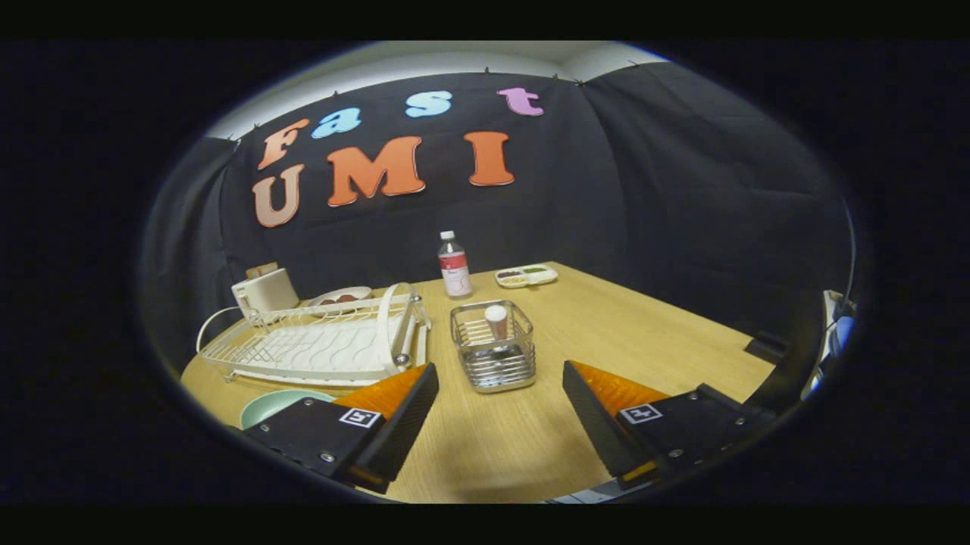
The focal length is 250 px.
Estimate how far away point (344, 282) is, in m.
0.766
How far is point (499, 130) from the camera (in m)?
0.712
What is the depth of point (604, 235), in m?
0.879
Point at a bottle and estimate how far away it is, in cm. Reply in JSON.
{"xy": [455, 266], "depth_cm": 54.3}
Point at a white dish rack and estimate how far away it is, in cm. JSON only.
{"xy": [318, 344], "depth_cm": 37.1}
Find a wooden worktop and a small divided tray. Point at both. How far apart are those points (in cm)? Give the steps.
Wooden worktop: at (644, 341), depth ≈ 30.6 cm
Small divided tray: at (527, 275), depth ≈ 65.2 cm
Difference across the image ≈ 17.6 cm
Depth difference = 65.2 - 30.6 = 34.6 cm
Total distance = √(difference across the image² + depth difference²) = √(17.6² + 34.6²) = 38.8 cm
